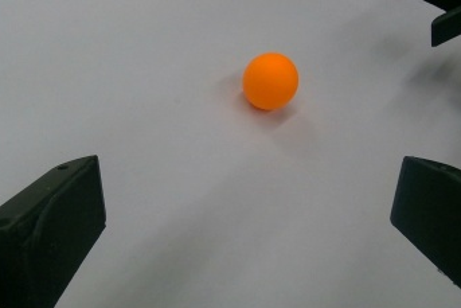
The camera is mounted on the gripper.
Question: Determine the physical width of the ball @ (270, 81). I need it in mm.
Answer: 39mm.

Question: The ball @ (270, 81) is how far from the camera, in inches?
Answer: 7.8in.

